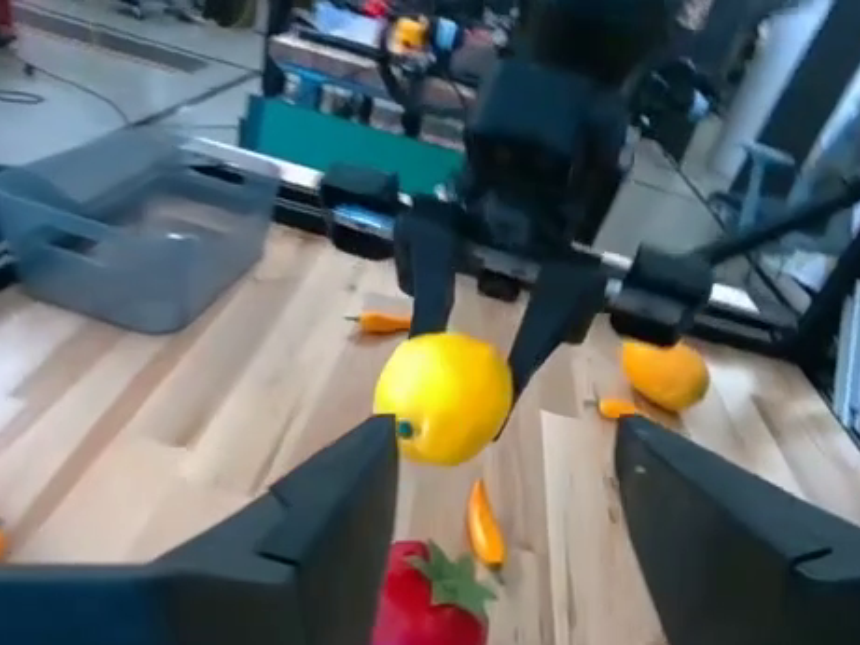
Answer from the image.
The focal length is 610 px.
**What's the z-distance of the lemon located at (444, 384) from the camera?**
Roughly 0.209 meters.

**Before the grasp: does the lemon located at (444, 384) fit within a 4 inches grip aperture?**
yes

